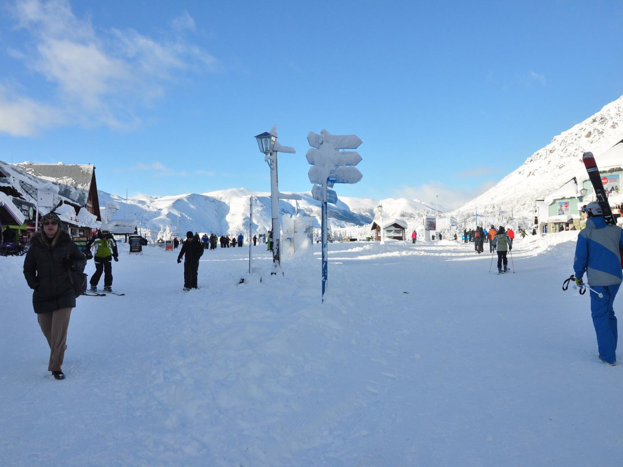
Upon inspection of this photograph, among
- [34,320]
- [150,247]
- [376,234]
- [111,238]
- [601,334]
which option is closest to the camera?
[601,334]

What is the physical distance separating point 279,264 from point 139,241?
80.1 feet

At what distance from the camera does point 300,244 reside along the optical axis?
2410 cm

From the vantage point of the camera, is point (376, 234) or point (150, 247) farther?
point (376, 234)

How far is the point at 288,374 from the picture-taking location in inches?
182

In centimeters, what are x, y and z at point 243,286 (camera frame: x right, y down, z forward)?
(-167, 131, 1045)

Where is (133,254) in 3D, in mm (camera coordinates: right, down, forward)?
(-13717, 1592, 32830)

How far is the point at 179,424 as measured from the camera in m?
3.55

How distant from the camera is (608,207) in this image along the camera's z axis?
536 cm

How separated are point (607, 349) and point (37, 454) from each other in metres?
5.42

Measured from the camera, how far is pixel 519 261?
1991 cm

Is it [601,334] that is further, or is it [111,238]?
[111,238]

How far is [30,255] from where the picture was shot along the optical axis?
455 centimetres

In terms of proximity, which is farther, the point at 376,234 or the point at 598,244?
the point at 376,234

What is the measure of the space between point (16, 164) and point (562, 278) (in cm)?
5829

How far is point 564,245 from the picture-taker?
20.0m

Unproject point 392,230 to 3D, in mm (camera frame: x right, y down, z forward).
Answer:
(11492, -444, 58728)

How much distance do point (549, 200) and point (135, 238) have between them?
44738 millimetres

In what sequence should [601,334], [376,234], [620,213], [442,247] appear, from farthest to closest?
[376,234], [442,247], [620,213], [601,334]

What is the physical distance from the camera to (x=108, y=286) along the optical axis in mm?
11116

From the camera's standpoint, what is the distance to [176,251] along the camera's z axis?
1786 inches

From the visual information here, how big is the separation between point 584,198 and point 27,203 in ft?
157

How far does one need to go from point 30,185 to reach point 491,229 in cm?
3529
